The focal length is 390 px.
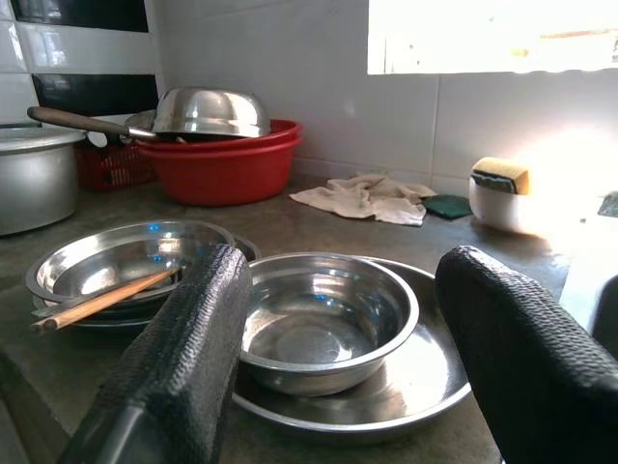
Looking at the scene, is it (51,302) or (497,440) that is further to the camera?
(51,302)

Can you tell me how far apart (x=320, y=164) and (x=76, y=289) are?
20.93 inches

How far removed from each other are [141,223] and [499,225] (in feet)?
1.344

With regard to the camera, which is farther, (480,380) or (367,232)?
(367,232)

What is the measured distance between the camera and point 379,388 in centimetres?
24.4

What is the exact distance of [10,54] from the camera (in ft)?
2.540

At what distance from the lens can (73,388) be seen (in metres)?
0.253

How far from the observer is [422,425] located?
0.649 ft

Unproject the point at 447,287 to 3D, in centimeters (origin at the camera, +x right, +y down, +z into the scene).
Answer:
(3.3, 1.5, 9.5)

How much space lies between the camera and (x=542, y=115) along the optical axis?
20.55 inches

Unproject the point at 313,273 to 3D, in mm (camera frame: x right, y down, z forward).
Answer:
(1, 38, 312)

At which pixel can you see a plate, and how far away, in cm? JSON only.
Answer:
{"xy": [405, 381], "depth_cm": 24.9}

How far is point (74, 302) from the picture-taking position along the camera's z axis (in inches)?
10.33

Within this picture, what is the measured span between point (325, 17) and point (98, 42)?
1.745ft

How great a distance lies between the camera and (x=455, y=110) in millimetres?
596

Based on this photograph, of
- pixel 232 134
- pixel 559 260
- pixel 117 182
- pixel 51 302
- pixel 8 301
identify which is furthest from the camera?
pixel 117 182

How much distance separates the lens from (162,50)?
0.975m

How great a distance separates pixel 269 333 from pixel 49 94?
0.836m
